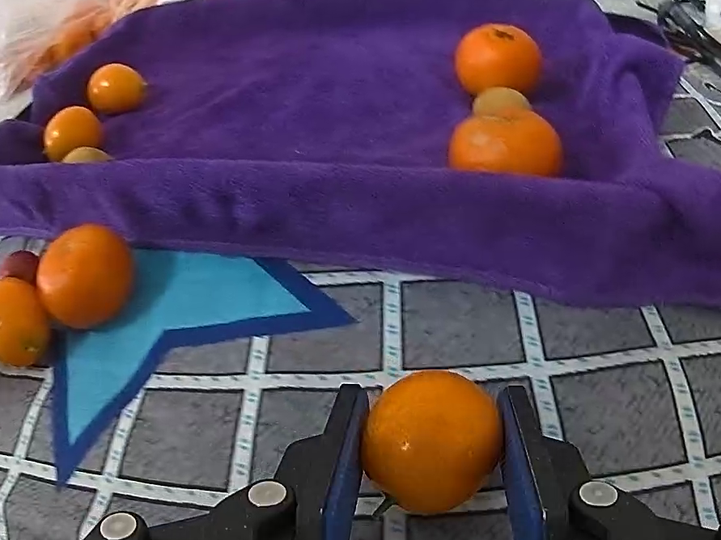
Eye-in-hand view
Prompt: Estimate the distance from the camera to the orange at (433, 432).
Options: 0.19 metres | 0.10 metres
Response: 0.10 metres

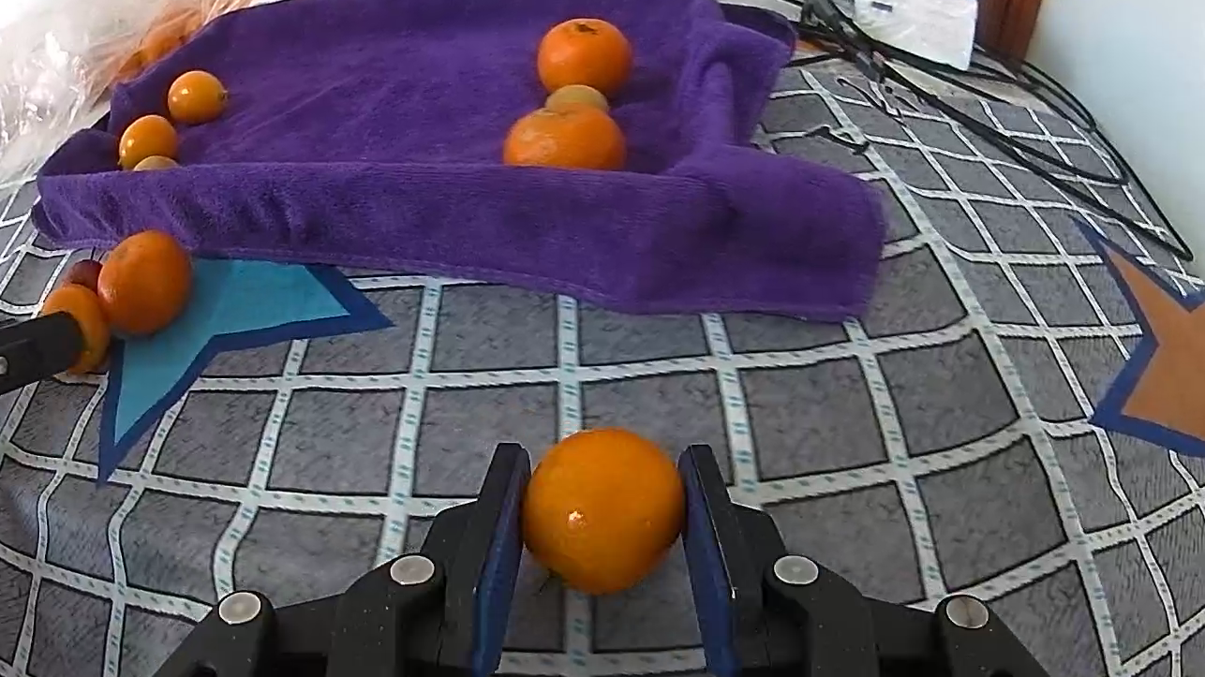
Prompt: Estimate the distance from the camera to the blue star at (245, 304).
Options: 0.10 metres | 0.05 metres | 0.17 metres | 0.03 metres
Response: 0.17 metres

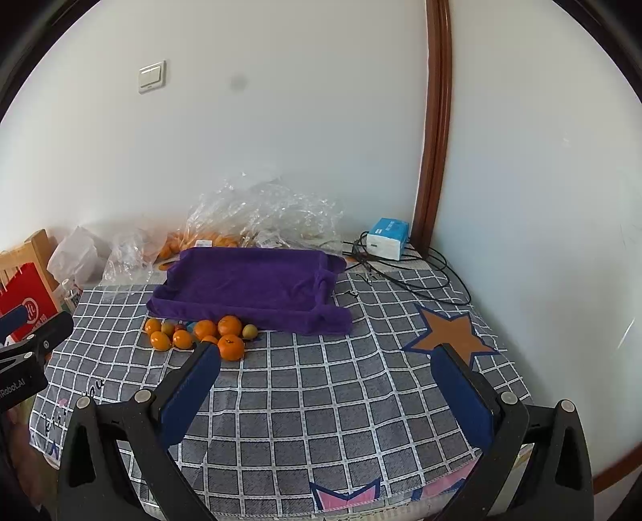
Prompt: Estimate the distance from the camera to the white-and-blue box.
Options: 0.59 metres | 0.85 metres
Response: 0.59 metres

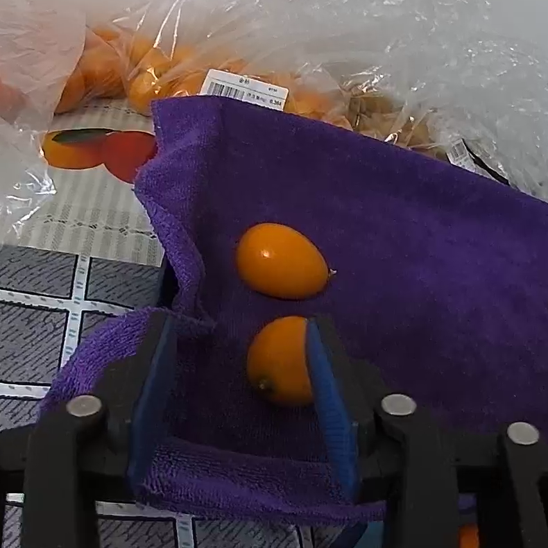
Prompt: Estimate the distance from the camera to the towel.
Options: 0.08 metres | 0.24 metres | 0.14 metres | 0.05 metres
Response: 0.24 metres

